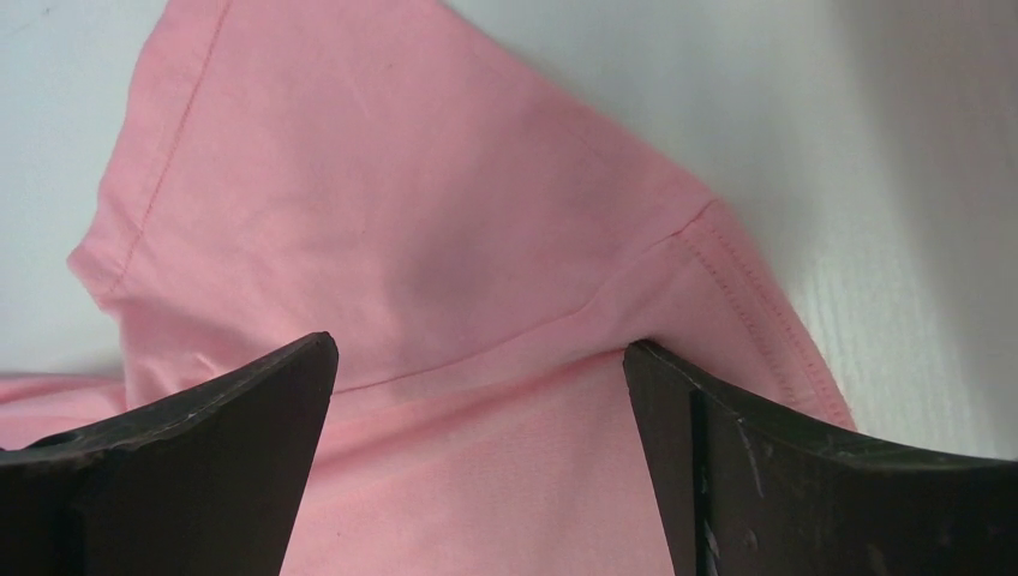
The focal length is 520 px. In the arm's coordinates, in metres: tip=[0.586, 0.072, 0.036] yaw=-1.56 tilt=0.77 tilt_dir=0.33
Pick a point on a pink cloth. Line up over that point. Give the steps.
Pink cloth: pixel (369, 191)
Spot straight below the gripper: (498, 336)
Offset right in the picture ≈ -0.045 m
Offset up in the picture ≈ 0.045 m
Picture right, in the arm's axes = (cos(yaw), sin(yaw)) = (cos(-1.56), sin(-1.56)) = (0.011, -1.000)
Picture up, in the arm's axes = (-sin(yaw), cos(yaw)) = (1.000, 0.011)
Move = offset right · picture right + offset up · picture up = -0.045 · (0.011, -1.000) + 0.045 · (1.000, 0.011) = (0.045, 0.045) m
New position = tip + move = (0.586, 0.072) + (0.045, 0.045) = (0.631, 0.117) m
Length of the move = √(0.045² + 0.045²) = 0.064 m
Already lined up (within 0.02 m)? 0.064 ≥ 0.02, so no
